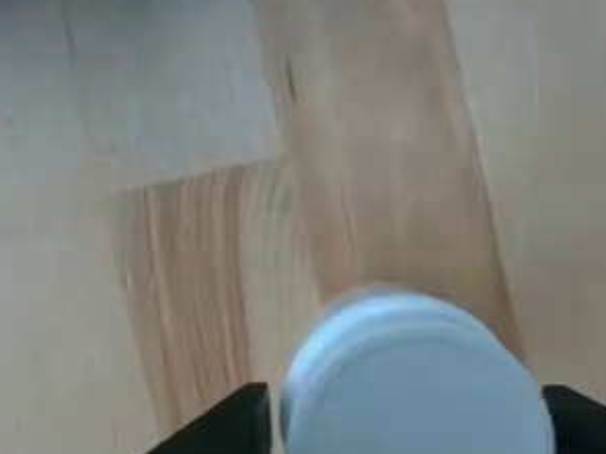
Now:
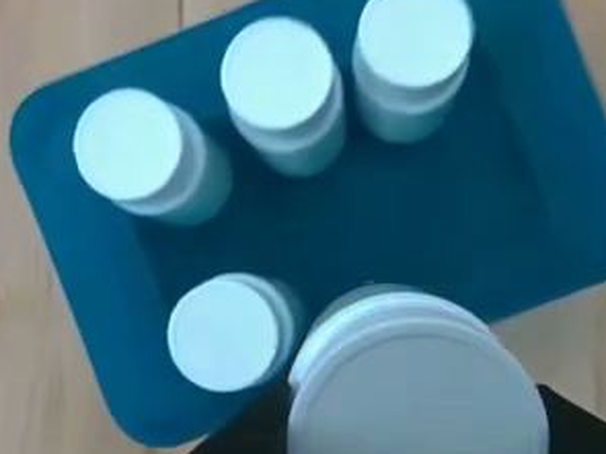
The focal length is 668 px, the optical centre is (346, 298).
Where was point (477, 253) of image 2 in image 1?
out of view
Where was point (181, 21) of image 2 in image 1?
out of view
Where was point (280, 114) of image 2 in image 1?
out of view
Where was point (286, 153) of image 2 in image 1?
out of view
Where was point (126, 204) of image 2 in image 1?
out of view
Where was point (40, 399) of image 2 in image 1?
out of view
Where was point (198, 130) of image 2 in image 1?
out of view
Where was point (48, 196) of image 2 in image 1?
out of view
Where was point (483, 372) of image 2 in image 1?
moved
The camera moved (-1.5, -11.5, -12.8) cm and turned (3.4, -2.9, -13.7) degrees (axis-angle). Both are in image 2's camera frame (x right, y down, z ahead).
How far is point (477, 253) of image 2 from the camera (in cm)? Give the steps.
In image 1: out of view, so can't triangulate
Estimated depth ≈ 27.9 cm
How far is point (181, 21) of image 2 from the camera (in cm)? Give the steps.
In image 1: out of view, so can't triangulate
Estimated depth ≈ 28.1 cm
